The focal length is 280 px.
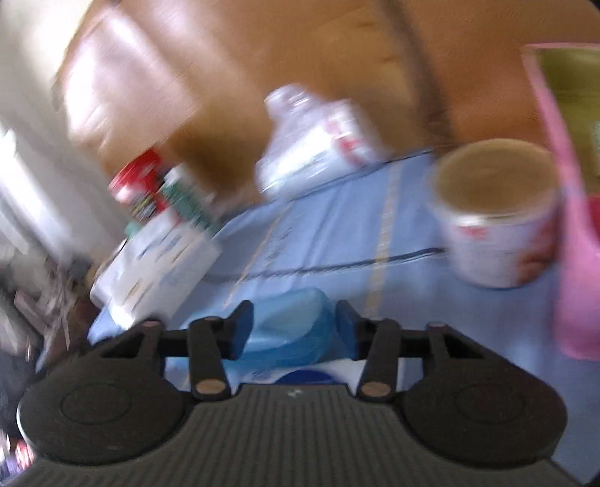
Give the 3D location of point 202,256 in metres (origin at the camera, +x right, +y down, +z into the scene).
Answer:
(-0.121, 0.019, 0.352)

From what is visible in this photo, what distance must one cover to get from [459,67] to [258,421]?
37.5 cm

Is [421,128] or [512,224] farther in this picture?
[421,128]

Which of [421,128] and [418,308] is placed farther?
[421,128]

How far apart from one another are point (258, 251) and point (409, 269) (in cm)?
19.3

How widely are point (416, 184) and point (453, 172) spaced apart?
11.1 centimetres

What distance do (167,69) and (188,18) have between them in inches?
4.16

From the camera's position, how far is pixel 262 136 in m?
0.448

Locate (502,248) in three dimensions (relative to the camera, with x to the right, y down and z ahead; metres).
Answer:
(0.115, 0.004, 0.124)

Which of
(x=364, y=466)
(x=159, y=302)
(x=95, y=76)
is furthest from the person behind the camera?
(x=95, y=76)

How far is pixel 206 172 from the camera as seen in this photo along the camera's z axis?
0.531m

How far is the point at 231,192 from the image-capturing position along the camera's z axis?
1.790ft

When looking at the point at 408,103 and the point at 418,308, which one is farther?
the point at 408,103

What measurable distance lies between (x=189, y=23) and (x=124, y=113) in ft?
0.817

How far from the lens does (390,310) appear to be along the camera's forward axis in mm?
174

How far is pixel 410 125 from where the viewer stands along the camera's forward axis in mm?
341

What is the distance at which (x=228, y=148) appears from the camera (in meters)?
0.481

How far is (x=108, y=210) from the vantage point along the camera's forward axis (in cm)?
70.4

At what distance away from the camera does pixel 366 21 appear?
27.5 centimetres

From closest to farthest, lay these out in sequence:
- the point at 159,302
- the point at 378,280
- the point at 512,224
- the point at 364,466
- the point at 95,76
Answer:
the point at 364,466, the point at 512,224, the point at 378,280, the point at 159,302, the point at 95,76

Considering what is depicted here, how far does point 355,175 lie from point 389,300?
7.65 inches

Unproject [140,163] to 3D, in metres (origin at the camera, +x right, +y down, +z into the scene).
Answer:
(-0.268, -0.136, 0.421)

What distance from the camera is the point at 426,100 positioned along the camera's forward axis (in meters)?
0.292
